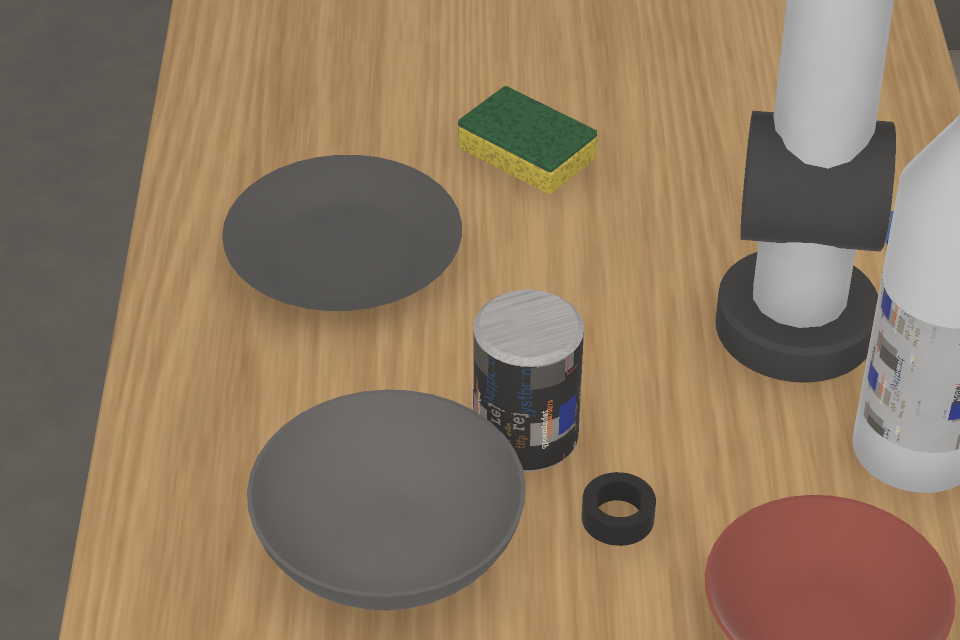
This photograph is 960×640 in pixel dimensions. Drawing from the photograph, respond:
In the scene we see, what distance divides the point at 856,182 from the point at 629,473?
0.252 meters

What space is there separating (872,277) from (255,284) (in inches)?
18.45

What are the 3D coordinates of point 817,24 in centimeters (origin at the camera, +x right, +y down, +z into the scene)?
(21.9, -19.2, 135.4)

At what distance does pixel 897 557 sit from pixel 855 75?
317 mm

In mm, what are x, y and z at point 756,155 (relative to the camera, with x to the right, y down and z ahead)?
(187, -111, 1411)

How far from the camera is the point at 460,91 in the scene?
1.760m

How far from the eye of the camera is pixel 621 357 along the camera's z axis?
1526 mm

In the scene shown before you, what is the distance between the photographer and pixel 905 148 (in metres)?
1.706

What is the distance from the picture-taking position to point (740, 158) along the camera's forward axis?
5.564 feet

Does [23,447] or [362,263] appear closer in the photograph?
[362,263]

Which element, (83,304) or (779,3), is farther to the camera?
(83,304)

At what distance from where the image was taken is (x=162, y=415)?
1481 mm

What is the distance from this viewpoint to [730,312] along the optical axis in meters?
1.511

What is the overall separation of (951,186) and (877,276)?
0.327 m

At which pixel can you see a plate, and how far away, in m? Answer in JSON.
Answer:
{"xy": [342, 232], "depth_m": 1.621}

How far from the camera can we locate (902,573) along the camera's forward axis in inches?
53.38

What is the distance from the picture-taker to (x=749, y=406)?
149.0cm

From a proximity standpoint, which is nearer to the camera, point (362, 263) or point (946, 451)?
point (946, 451)
